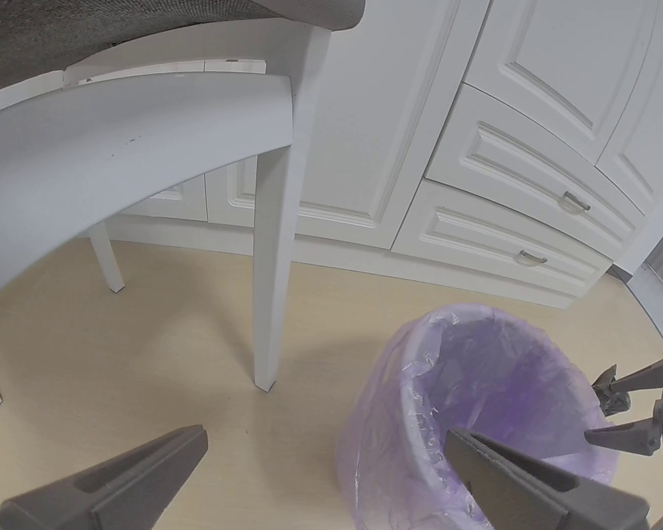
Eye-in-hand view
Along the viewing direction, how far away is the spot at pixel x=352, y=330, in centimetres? 49.6 centimetres
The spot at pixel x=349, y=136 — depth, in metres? 0.429 metres
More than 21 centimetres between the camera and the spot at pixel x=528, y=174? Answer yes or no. yes
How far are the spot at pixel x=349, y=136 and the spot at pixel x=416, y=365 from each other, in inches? 15.3 inches
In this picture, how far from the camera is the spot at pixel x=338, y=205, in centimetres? 51.4 centimetres
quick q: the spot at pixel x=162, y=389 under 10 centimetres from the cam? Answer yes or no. no
